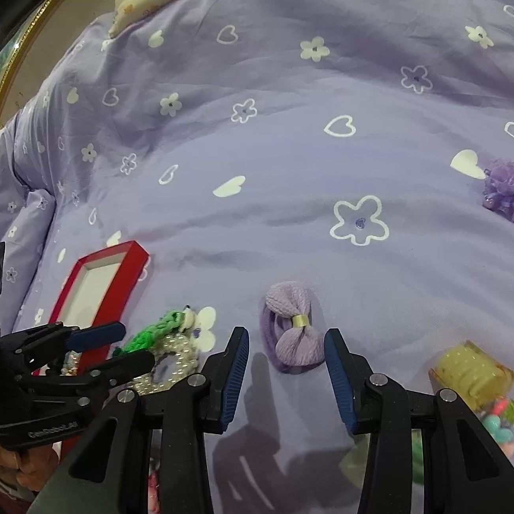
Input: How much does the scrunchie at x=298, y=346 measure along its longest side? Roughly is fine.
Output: Approx. 49 mm.
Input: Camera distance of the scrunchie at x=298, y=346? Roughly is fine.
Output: Approx. 126 mm.
